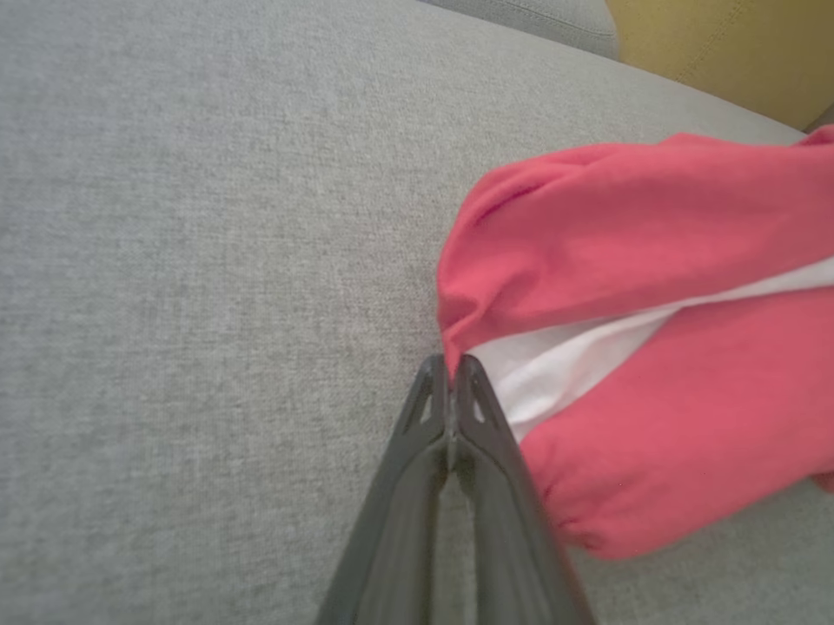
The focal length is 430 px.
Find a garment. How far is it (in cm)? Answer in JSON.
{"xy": [694, 280], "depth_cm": 9.3}
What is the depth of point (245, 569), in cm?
8.3
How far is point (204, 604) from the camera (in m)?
0.08
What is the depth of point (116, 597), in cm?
7.5
